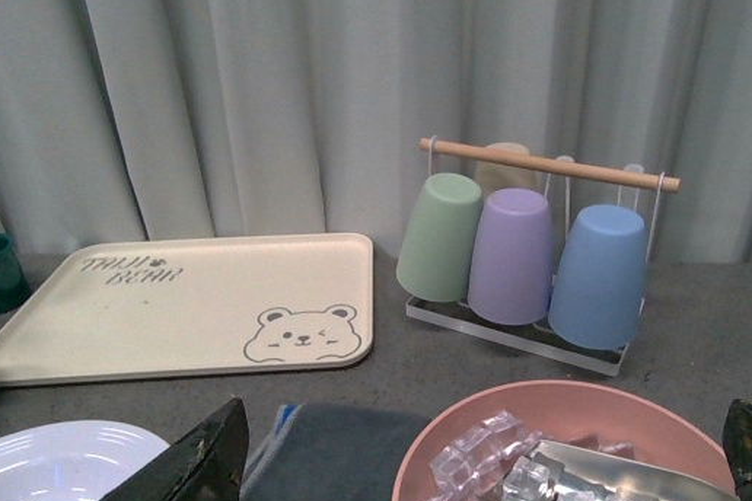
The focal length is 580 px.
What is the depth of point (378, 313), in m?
0.644
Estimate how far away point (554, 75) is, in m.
0.639
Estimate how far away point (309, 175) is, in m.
0.728
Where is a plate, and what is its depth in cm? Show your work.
Pixel: (155, 309)
Opposite edges: (12, 317), (372, 297)
Size in pixels = sqrt((372 - 12)**2 + (317 - 297)**2) = 361 px
Actual size ~ 39.1 cm
Depth = focal length * actual size / size in pixels = 580 * 39.1 / 361 = 62.8 cm
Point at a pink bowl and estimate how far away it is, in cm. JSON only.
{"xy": [566, 411], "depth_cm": 39.1}
